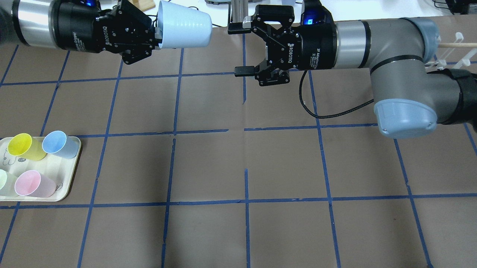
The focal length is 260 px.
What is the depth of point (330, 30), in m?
0.414
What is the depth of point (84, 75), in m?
1.022
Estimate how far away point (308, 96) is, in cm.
92.6
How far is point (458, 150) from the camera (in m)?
0.817
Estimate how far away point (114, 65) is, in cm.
102.6
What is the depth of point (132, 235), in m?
0.763
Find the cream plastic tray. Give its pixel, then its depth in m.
(59, 163), 0.867 m
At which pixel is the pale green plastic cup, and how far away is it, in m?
(9, 189), 0.775 m
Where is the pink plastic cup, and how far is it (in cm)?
(28, 182), 80.1 cm
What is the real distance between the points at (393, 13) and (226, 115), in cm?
91.2
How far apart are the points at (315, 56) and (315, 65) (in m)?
0.018
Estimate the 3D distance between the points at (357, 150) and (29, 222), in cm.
104.5
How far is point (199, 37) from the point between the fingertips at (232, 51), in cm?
6.1
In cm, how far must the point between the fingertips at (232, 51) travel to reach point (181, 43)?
8.8
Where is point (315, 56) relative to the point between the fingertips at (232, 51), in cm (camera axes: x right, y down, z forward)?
13.5, 2.1, -4.3
